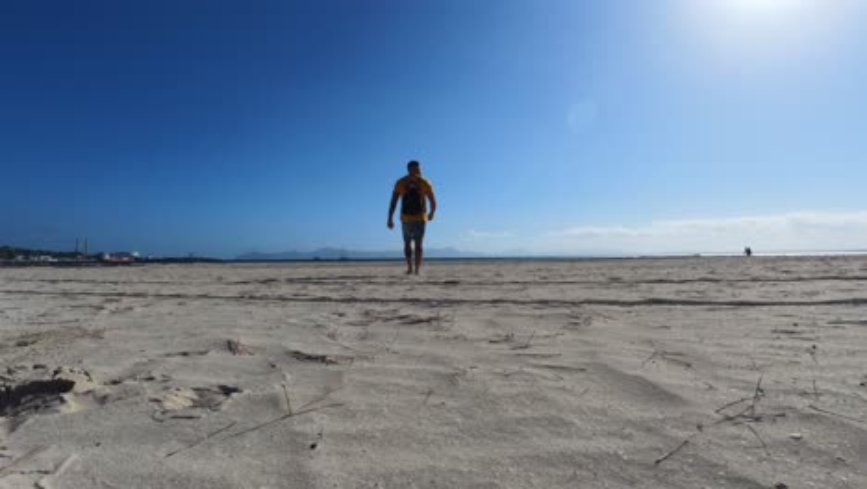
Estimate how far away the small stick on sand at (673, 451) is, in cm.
124.5
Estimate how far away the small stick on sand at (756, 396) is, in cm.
163.5
